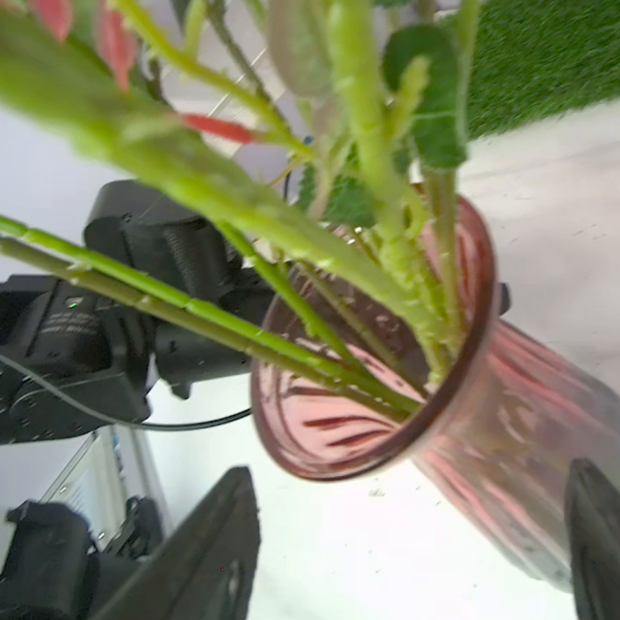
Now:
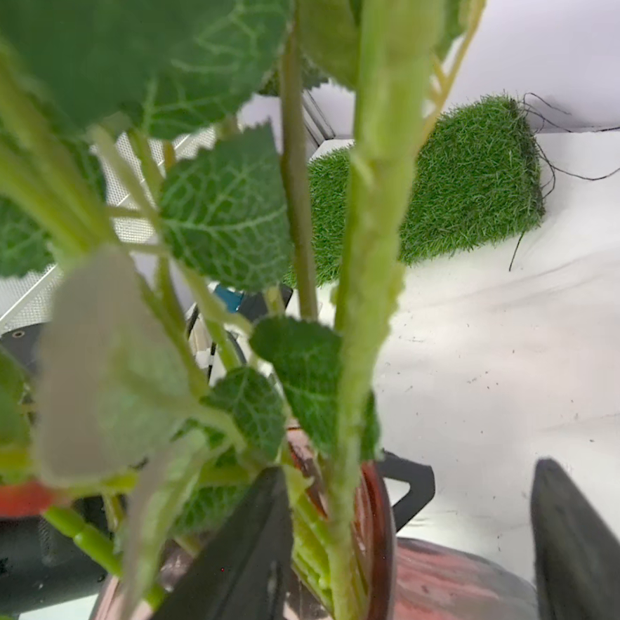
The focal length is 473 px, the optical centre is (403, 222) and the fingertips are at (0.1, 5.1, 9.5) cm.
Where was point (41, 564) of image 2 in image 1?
[200, 347]
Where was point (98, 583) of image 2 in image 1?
[243, 364]
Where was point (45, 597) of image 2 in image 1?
[207, 370]
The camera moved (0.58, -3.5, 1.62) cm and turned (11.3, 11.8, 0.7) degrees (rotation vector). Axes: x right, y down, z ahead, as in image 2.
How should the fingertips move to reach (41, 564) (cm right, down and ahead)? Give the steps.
Same point in image 1: (200, 347)
Lens distortion: small, but non-square pixels can throw off triangulation
Depth by eye ~ 20.7 cm
Right of the camera ~ -15.9 cm
Down from the camera ~ 14.0 cm
From the fingertips = (right, down, depth) - fingertips = (-15.9, 14.0, 20.7) - (0.1, 5.1, 9.5) = (-16.0, 8.9, 11.2) cm
Between the fingers? no
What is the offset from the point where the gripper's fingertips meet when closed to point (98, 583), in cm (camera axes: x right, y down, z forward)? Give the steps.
Same point in image 1: (243, 364)
Lens distortion: small, but non-square pixels can throw off triangulation
Depth by eye ~ 21.7 cm
Right of the camera ~ -14.0 cm
Down from the camera ~ 15.5 cm
From the fingertips = (right, down, depth) - fingertips = (-14.0, 15.5, 21.7) - (0.1, 5.1, 9.5) = (-14.1, 10.4, 12.2) cm
Between the fingers? no
